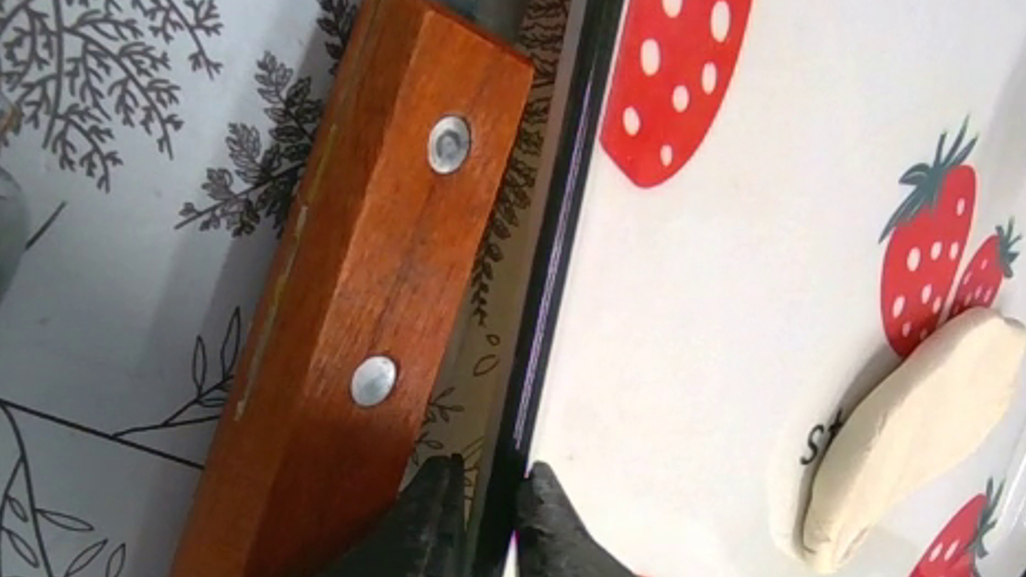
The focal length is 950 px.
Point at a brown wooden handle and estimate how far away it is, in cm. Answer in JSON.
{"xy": [366, 285], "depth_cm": 11.1}
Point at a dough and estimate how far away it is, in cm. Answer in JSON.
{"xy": [936, 404], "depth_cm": 26.6}
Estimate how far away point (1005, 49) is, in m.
0.236
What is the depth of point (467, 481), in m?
0.138
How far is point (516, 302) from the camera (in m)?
0.134
